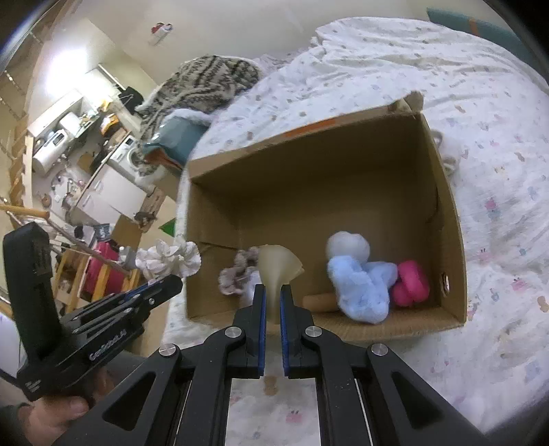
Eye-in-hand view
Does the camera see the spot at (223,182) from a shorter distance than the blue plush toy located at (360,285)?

No

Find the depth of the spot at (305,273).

Roughly 27.0 centimeters

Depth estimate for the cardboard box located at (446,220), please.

Roughly 13.3 centimeters

